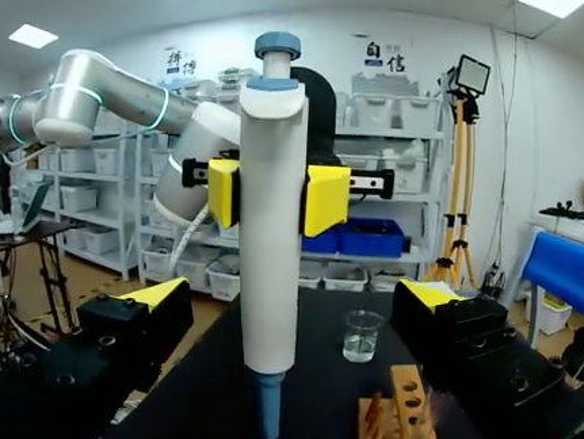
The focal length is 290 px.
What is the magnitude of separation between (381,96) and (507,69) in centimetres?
160.6

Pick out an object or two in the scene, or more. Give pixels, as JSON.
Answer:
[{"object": "beaker", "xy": [363, 335]}]

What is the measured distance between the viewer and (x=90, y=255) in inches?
94.70

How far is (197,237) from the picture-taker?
2028 millimetres

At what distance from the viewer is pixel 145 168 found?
2.345 meters

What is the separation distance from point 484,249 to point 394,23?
2.244 metres

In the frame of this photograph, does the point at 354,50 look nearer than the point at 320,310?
No

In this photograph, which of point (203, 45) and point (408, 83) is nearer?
point (408, 83)

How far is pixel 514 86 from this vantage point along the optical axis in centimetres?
189.9

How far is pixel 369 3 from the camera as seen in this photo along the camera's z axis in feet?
6.375

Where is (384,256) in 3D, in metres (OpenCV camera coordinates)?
(0.602, 0.255, 1.808)

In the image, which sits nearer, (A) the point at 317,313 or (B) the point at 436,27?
(A) the point at 317,313

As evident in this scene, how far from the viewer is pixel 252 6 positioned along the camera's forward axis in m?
2.122

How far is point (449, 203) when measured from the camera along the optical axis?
1.686 metres

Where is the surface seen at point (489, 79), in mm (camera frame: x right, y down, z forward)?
(1851, -1230, 1941)

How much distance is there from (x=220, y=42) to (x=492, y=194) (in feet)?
9.718

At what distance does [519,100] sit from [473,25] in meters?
0.871

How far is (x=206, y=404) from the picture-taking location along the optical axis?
0.342m
